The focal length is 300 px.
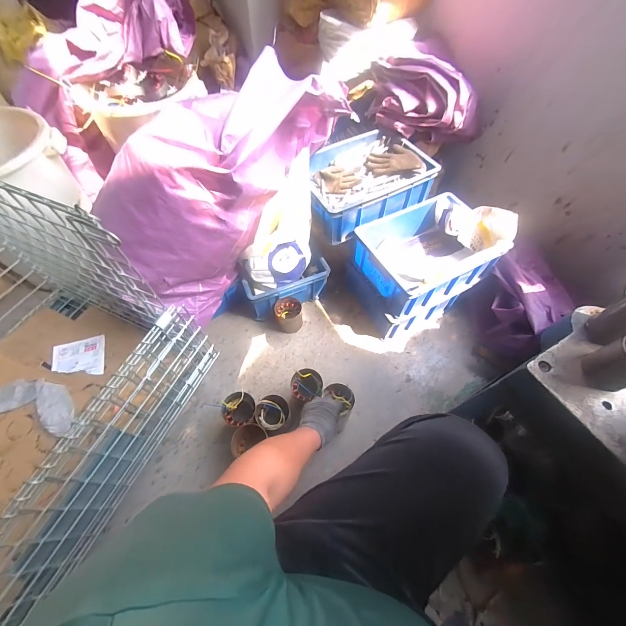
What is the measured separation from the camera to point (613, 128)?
855mm

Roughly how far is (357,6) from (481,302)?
1.116 metres

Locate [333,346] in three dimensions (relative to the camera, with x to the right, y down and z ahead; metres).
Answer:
(0.072, 0.115, 1.027)

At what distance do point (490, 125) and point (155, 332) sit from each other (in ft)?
4.386

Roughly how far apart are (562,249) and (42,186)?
1.706 metres

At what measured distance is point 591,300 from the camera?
104.5 cm

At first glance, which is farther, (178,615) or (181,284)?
(181,284)

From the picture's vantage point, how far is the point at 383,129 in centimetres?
103.9

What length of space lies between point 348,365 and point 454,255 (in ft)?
1.756

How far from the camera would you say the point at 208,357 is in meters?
0.829

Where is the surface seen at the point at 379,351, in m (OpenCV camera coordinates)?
(0.225, 0.130, 1.012)

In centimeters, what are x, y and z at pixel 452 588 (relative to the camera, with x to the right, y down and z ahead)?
(33.1, 65.2, 70.2)

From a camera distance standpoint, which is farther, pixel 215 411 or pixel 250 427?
pixel 215 411

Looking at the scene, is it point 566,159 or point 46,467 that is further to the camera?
point 566,159

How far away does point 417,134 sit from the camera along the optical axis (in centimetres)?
109.7

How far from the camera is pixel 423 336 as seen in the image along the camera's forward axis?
3.459ft

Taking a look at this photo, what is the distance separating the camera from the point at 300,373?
0.858 meters

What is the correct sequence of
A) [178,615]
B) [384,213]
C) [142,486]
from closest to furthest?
[178,615]
[142,486]
[384,213]

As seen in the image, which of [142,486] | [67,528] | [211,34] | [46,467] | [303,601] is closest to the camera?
[303,601]

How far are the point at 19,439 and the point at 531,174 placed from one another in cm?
175.7

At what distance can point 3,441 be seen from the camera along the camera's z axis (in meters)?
0.726

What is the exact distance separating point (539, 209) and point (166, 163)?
1.250 meters

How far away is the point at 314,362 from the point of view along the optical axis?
995 mm
